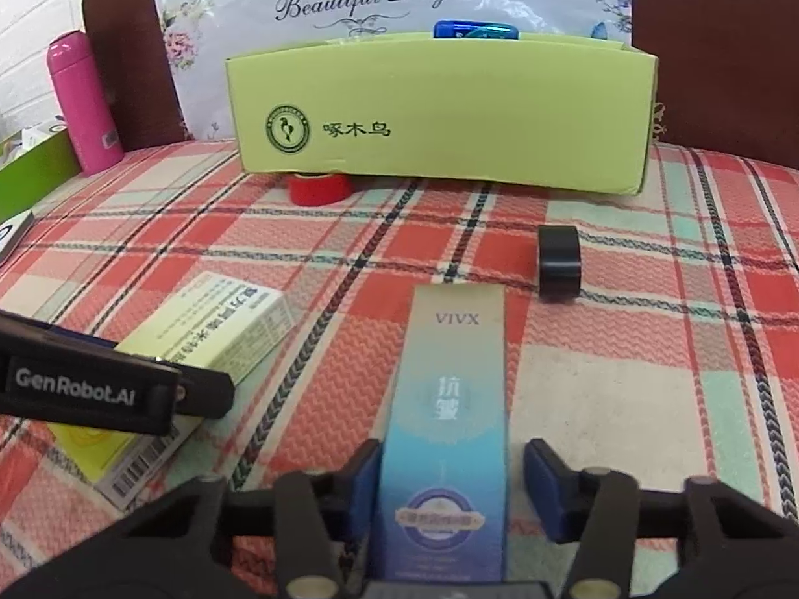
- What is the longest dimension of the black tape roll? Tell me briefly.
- Approximately 1.4in.
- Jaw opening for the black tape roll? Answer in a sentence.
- It measures about 0.8in.
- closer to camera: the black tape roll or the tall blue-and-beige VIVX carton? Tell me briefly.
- The tall blue-and-beige VIVX carton.
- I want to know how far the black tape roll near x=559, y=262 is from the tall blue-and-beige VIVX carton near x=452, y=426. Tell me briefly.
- Looks like 4.2in.
